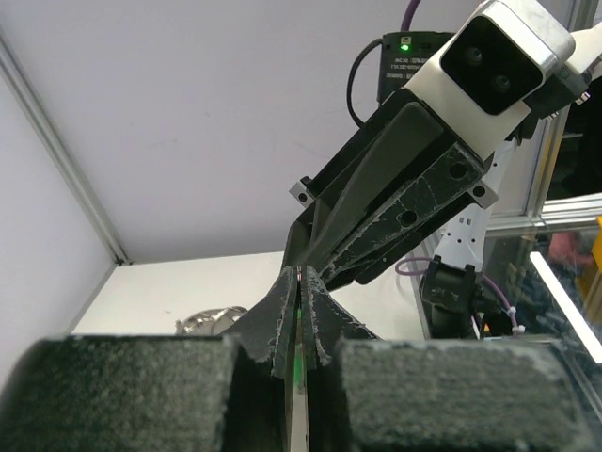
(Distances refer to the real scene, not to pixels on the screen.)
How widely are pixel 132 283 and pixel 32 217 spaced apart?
244 millimetres

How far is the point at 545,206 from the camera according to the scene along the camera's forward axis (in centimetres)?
83.0

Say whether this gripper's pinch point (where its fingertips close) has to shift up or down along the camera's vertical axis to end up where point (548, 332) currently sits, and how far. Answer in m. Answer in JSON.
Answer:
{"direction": "down", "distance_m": 0.147}

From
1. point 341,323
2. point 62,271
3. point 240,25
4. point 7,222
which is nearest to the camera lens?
point 341,323

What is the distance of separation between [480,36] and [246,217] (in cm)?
74.6

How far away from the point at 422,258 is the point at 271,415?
0.740 meters

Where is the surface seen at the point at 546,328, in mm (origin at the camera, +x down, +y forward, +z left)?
(159, 591, -396)

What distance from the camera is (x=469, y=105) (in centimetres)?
18.2

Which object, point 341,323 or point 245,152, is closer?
point 341,323

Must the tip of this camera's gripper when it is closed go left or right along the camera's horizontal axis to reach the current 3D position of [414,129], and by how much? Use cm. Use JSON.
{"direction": "right", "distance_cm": 5.5}

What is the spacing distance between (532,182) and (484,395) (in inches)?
34.97

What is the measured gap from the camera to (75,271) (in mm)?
836

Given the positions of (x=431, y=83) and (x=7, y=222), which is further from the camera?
(x=7, y=222)

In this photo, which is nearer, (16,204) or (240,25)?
(240,25)

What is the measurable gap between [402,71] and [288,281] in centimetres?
19.3

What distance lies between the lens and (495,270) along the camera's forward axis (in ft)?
2.444

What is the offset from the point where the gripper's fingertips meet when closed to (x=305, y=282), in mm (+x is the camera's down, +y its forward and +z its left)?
(0, -27, -1)

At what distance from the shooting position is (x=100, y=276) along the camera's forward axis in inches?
35.91

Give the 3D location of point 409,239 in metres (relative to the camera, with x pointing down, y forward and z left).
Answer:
(0.006, 0.215, -0.063)

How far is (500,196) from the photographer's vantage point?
807mm

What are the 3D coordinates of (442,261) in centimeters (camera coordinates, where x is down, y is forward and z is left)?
(4.6, 53.9, -20.7)

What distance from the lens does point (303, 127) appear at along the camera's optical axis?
28.67 inches

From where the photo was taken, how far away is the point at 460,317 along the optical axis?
0.564m

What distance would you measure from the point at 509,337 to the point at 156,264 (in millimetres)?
769

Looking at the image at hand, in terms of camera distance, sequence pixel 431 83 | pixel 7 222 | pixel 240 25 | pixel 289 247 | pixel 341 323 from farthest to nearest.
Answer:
1. pixel 7 222
2. pixel 240 25
3. pixel 289 247
4. pixel 431 83
5. pixel 341 323

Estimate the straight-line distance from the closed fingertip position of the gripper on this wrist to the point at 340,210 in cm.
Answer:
4.5

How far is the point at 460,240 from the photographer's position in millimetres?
528
